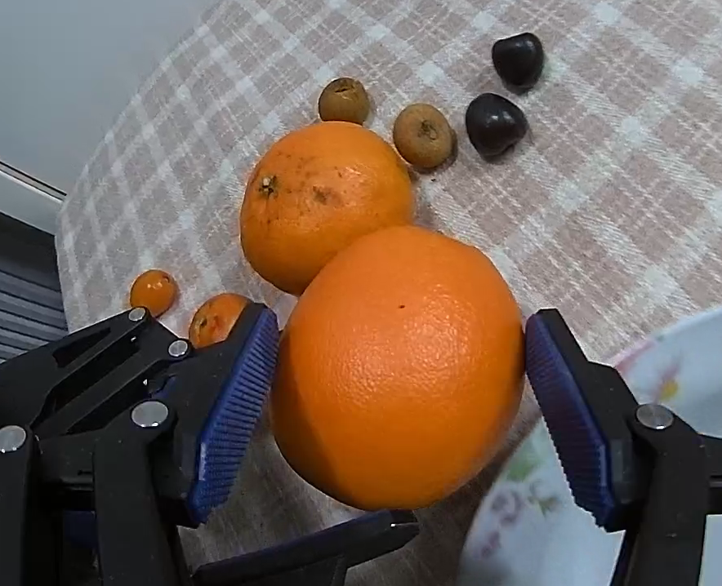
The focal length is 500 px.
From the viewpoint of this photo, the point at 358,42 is 26 centimeters away.
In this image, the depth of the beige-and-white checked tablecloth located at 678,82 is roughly 16 centimeters.
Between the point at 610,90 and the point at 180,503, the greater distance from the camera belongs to the point at 610,90.
